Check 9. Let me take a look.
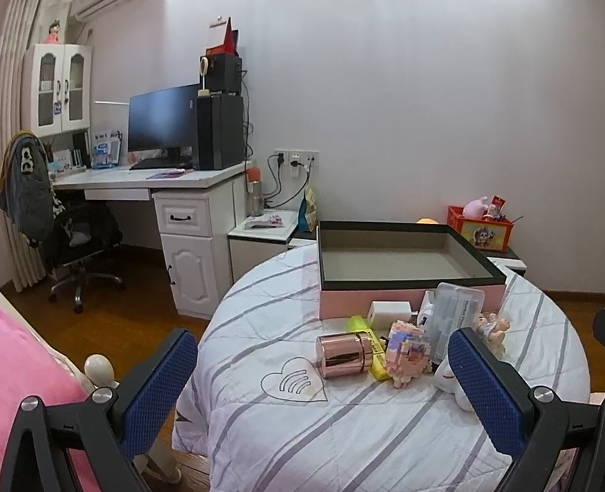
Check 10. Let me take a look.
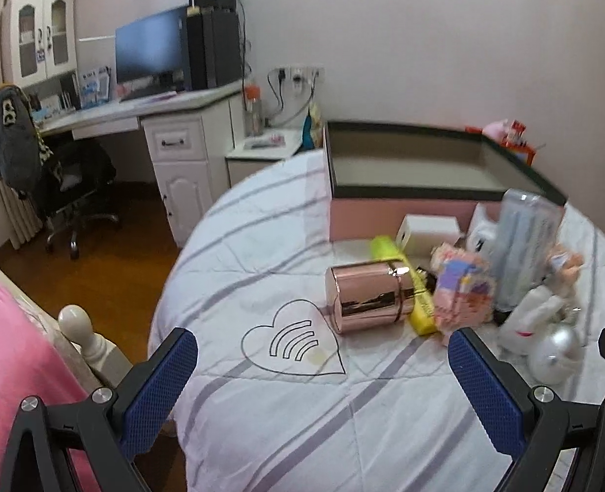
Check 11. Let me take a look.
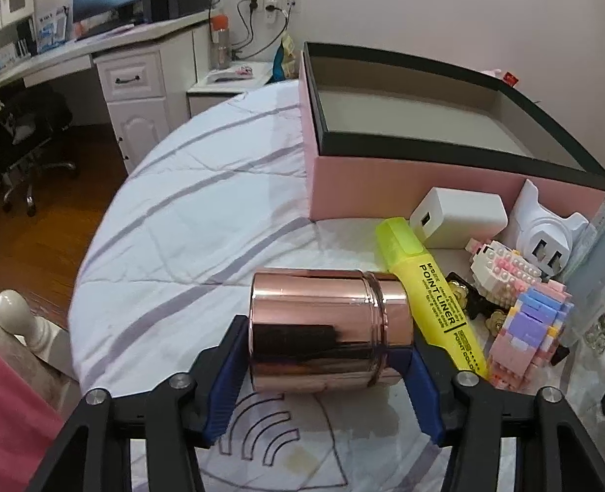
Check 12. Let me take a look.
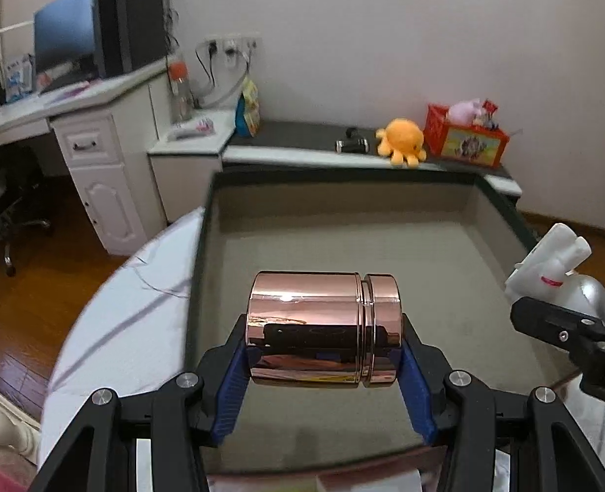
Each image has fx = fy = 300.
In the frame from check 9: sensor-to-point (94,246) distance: 1499 mm
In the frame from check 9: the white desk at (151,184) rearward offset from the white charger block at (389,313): 884 mm
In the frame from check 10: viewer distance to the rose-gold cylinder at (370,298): 183 mm
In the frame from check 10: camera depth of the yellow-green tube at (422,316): 194 mm
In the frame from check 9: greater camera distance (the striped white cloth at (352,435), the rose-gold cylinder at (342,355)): the rose-gold cylinder
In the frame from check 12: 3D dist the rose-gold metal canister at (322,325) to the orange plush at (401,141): 1040 mm
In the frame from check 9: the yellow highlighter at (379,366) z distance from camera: 298 mm
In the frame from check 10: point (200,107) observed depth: 1037 mm
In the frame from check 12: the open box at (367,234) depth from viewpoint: 283 mm
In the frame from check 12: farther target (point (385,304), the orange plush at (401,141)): the orange plush at (401,141)
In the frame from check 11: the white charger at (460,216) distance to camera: 149 mm
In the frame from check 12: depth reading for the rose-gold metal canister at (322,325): 85 mm
